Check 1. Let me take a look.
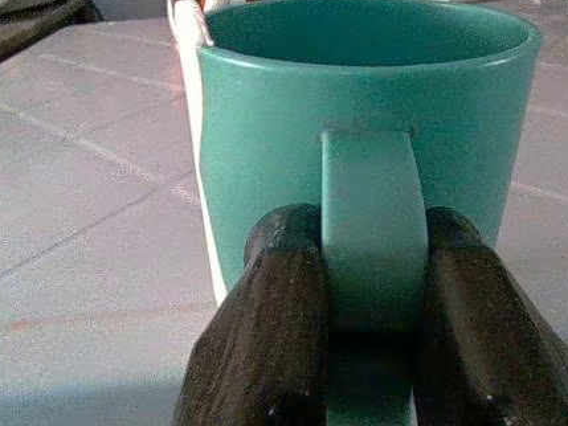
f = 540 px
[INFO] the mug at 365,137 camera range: 9.0 centimeters
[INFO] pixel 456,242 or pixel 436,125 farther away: pixel 436,125
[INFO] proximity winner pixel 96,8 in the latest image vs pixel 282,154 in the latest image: pixel 282,154 in the latest image
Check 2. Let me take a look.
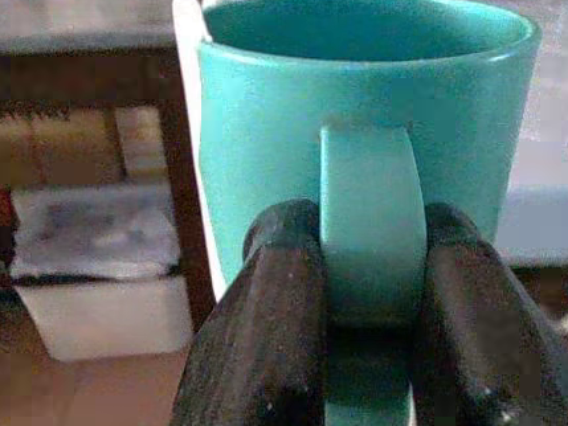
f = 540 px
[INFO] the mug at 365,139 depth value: 9.0 centimeters
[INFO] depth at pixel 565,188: 25.8 centimeters
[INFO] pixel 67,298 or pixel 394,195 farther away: pixel 67,298
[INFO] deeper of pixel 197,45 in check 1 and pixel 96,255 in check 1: pixel 96,255 in check 1
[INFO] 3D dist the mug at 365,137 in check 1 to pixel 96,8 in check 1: 119.5 centimeters
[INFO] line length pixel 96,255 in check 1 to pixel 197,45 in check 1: 15.3 centimeters
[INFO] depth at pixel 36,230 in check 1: 26.1 centimeters
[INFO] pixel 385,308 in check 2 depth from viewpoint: 7.7 centimeters
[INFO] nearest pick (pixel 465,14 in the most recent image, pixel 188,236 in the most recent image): pixel 465,14 in the most recent image
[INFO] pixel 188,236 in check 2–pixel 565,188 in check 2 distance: 61.7 centimeters
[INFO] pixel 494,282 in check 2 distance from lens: 6.8 centimeters
